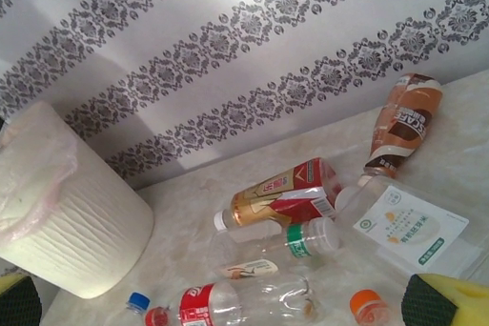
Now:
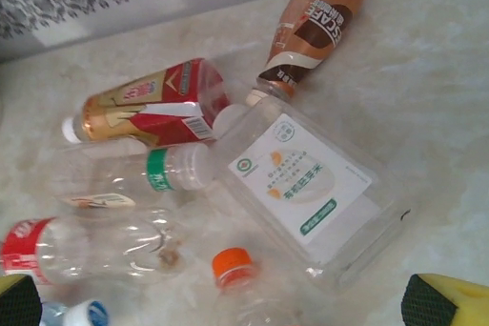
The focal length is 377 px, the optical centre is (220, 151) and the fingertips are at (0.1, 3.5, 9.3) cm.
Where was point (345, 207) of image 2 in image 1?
[451, 242]
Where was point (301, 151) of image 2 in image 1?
[409, 209]
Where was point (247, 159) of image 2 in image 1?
[367, 220]
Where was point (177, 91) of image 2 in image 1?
[305, 181]
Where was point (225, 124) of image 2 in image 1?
[344, 200]
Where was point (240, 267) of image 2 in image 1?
[373, 302]
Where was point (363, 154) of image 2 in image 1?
[460, 205]
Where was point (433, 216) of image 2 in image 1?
out of view
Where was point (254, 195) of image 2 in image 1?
[377, 243]
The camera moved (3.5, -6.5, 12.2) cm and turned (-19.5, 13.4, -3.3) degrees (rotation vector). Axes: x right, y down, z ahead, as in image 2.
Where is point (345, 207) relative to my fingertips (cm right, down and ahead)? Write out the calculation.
Match in image 1: (451, 242)
Lens distortion: small
With the camera's turn undone = (451, 242) rotated by (19.5, -13.4, 3.3) degrees = (337, 118)
Shift in y = 118 − 207 = -89 px
Pixels from centre = 118 − 151 = -33 px
Depth = (focal length × move down − pixels from centre × move ahead) / shift = (377 × (-6.5) − (-33) × 12.2) / (-89) = (-2450.5 − (-402.6)) / (-89) = -2047.9 / (-89) = 23.0 cm
Right of the camera = (x − centre x) × depth / focal length = (345 − 220) × 23.0 / 377 = 7.6 cm
Down from the camera = (y − centre y) × depth / focal length = (207 − 151) × 23.0 / 377 = 3.4 cm
Offset = (right, down, depth) − fingertips = (7.6, 3.4, 23.0) − (0.1, 3.5, 9.3) = (7.5, -0.1, 13.7) cm
Would the fingertips close on that exact spot? no
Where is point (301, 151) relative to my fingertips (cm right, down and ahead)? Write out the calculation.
Match in image 1: (409, 209)
Lens distortion: small
With the camera's turn undone = (409, 209) rotated by (19.5, -13.4, 3.3) degrees = (309, 87)
Shift in y = 87 − 151 = -64 px
Pixels from centre = 87 − 151 = -64 px
Depth = (focal length × move down − pixels from centre × move ahead) / shift = (377 × (-6.5) − (-64) × 12.2) / (-64) = (-2450.5 − (-780.8)) / (-64) = -1669.7 / (-64) = 26.1 cm
Right of the camera = (x − centre x) × depth / focal length = (301 − 220) × 26.1 / 377 = 5.6 cm
Down from the camera = (y − centre y) × depth / focal length = (151 − 151) × 26.1 / 377 = 0.0 cm
Offset = (right, down, depth) − fingertips = (5.6, 0.0, 26.1) − (0.1, 3.5, 9.3) = (5.5, -3.5, 16.8) cm
Would the fingertips close on that exact spot? no
